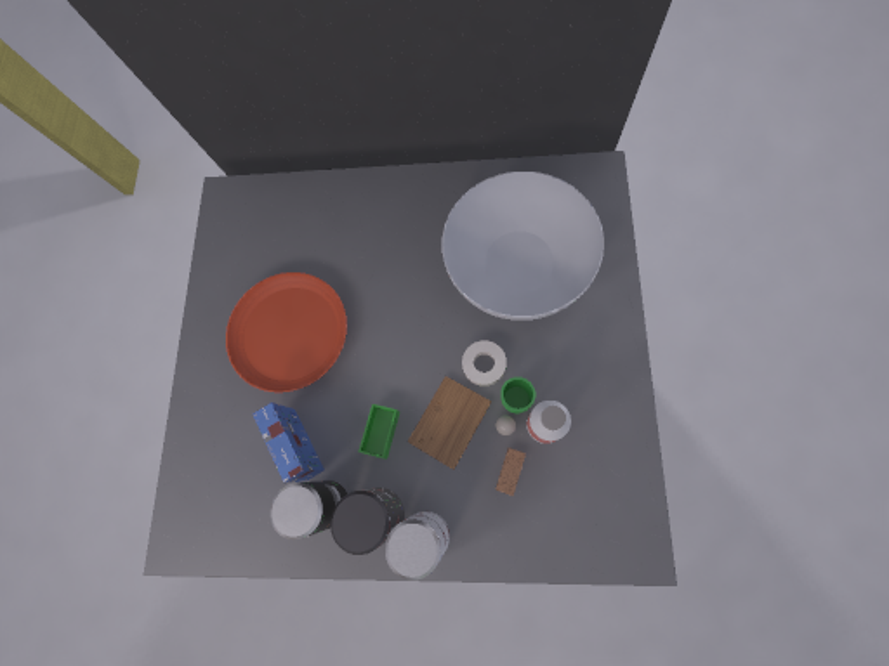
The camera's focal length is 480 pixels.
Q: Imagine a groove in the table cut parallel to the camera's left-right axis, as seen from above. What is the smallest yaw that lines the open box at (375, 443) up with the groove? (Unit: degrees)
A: 76°
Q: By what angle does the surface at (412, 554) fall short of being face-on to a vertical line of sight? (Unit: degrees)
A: 0°
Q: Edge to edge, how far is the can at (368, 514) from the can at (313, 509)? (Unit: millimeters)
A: 8 millimeters
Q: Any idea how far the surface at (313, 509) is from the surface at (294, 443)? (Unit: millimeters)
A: 110 millimeters
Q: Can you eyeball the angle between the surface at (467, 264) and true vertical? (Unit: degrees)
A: 55°
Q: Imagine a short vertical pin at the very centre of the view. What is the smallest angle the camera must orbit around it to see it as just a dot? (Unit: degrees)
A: 17°
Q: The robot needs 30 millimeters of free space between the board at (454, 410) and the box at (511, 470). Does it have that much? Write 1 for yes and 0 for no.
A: 1
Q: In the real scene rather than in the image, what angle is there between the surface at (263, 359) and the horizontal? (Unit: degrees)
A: 0°
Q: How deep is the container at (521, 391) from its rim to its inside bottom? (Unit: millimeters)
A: 47 millimeters
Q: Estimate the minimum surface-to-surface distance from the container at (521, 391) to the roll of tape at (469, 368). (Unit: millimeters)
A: 15 millimeters
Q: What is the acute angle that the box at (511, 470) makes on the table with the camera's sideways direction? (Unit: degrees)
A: 71°
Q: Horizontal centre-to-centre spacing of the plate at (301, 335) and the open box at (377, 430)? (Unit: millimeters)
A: 221 millimeters
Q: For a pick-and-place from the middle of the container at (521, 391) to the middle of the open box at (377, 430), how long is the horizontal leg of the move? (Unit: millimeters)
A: 208 millimeters
